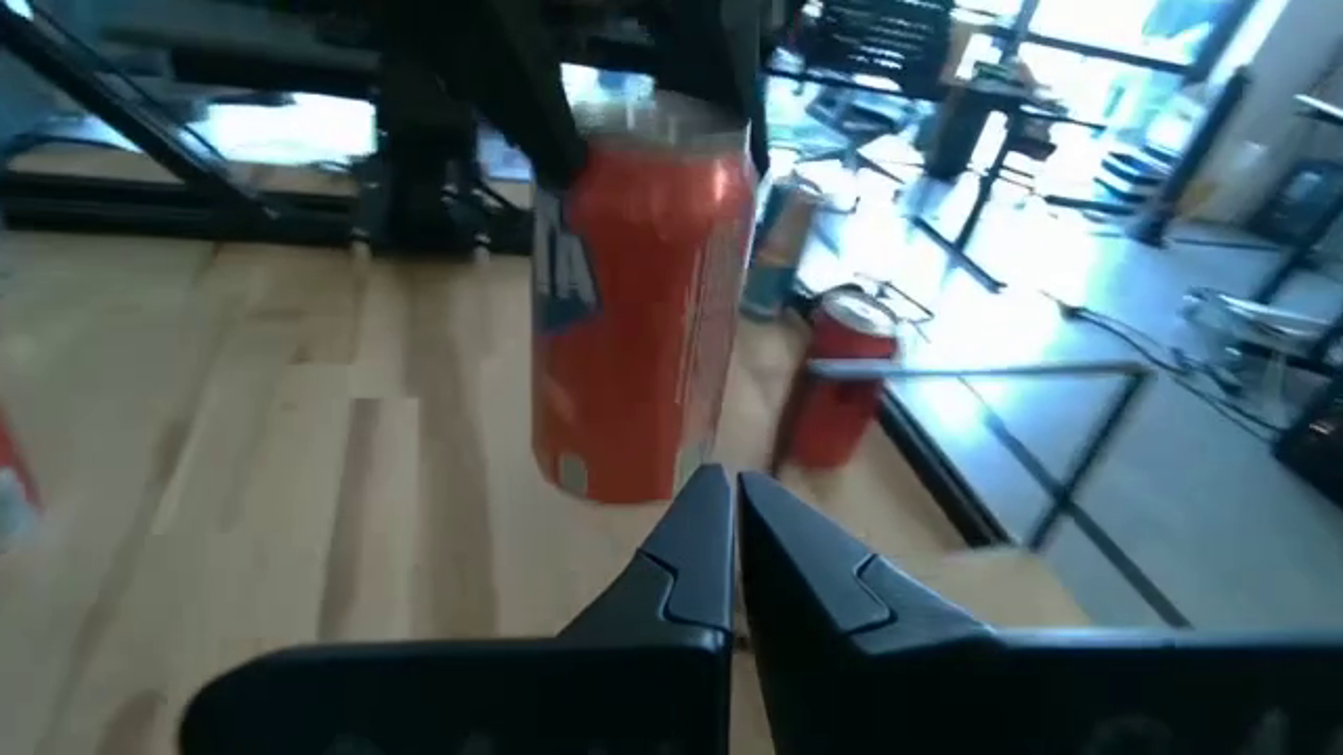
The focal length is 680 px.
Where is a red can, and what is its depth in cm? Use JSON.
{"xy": [645, 229], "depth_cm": 17.3}
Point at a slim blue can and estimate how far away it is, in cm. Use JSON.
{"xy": [794, 198], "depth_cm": 60.1}
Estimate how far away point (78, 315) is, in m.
0.48
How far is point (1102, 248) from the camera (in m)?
3.86
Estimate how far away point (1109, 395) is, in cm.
251.0
